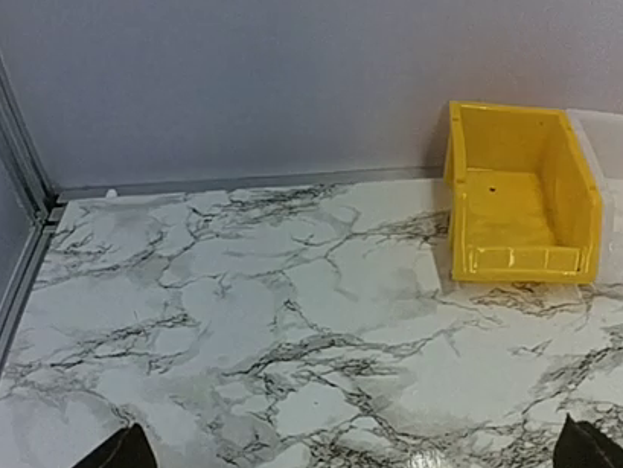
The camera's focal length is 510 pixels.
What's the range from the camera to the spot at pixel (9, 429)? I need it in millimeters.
About 344 mm.
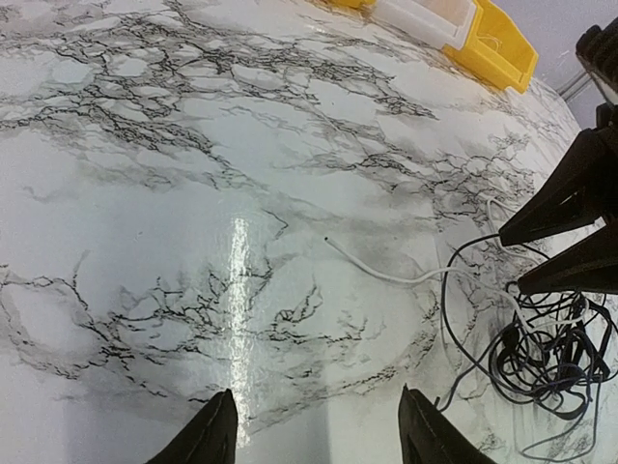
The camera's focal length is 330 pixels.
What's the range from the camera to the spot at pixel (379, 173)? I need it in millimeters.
About 211 mm.
